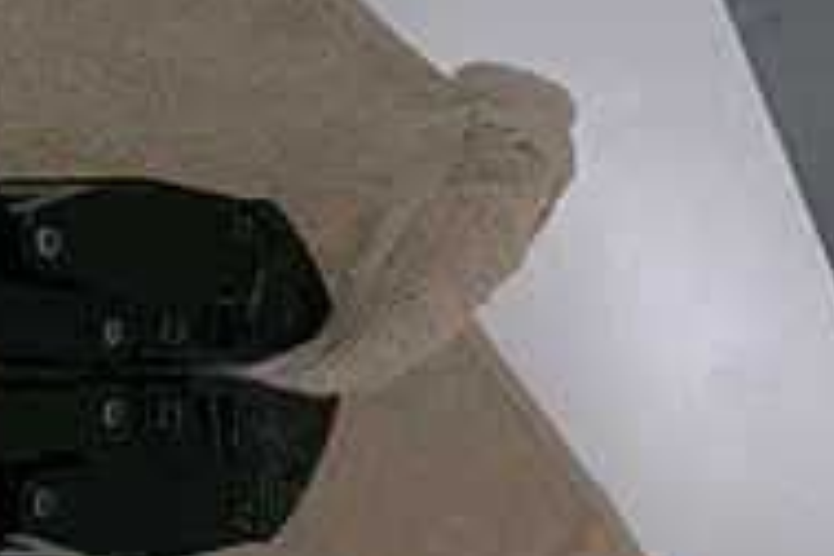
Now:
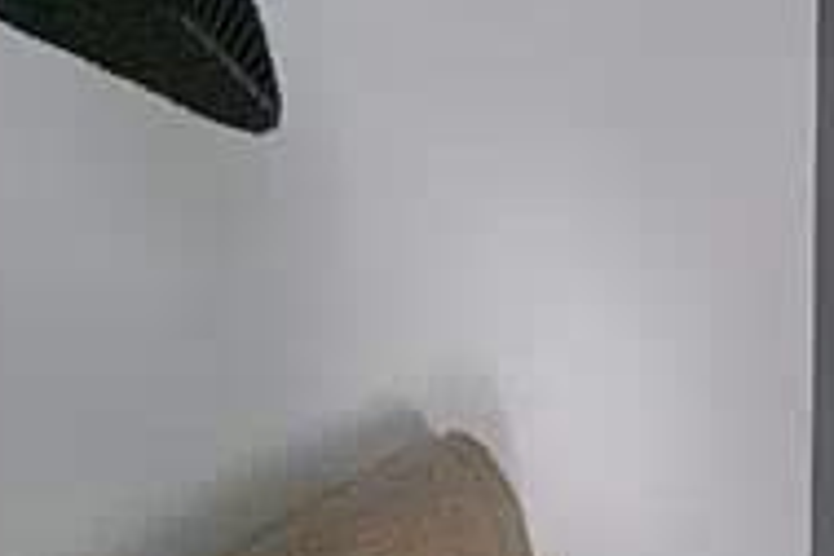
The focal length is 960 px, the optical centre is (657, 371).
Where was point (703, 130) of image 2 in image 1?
out of view
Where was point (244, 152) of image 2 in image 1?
out of view
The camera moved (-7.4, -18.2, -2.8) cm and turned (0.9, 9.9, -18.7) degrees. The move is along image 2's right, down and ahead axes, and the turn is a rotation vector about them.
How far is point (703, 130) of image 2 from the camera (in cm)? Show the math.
In image 1: out of view, so can't triangulate
Depth ≈ 39.0 cm
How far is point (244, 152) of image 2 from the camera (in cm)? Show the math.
In image 1: out of view, so can't triangulate
Depth ≈ 26.8 cm
